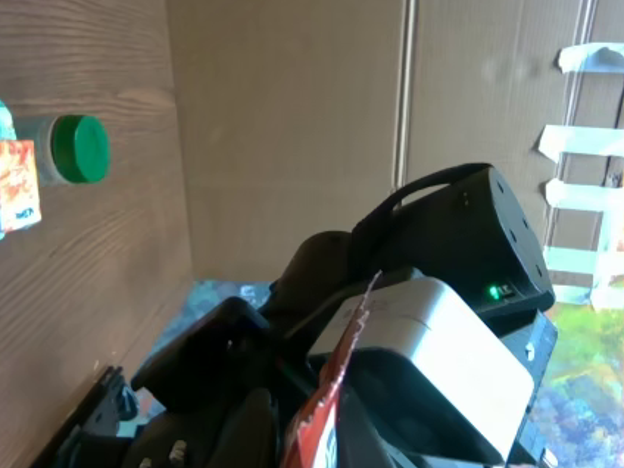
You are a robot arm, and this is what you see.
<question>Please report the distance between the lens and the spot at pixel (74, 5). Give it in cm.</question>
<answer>56.9cm</answer>
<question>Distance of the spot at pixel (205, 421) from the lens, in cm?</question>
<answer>15.9cm</answer>
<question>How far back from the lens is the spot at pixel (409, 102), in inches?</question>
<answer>35.7in</answer>
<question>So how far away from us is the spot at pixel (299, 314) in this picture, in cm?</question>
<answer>19.8cm</answer>
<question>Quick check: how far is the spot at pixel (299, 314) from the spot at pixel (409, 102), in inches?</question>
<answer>30.9in</answer>
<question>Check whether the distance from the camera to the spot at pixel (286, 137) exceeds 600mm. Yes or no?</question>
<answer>yes</answer>
